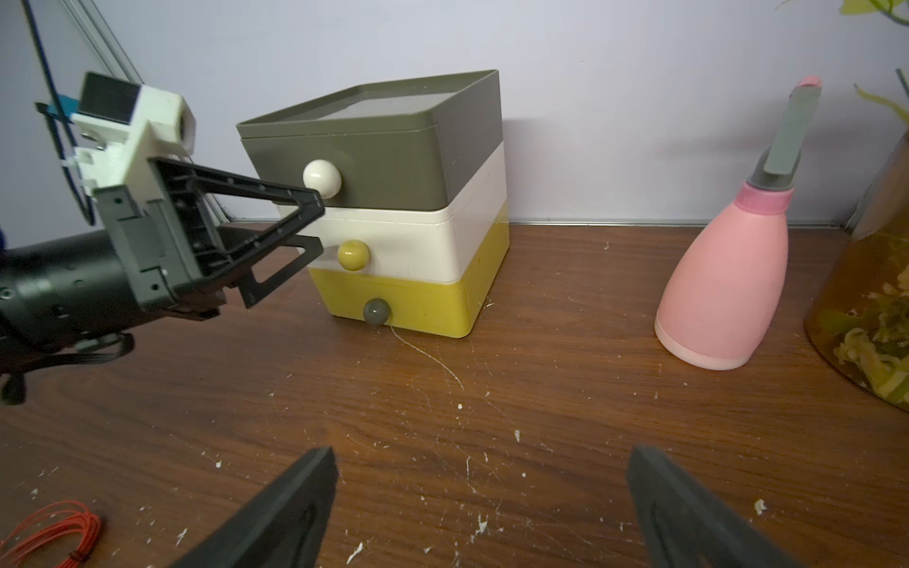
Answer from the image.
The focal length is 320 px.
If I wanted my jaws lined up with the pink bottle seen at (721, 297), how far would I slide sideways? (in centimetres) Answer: 20.1 centimetres right
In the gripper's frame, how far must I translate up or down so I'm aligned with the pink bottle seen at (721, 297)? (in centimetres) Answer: 3.4 centimetres down
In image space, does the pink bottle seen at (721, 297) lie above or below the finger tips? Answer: above
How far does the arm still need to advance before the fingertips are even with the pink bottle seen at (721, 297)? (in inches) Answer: 6.5 inches
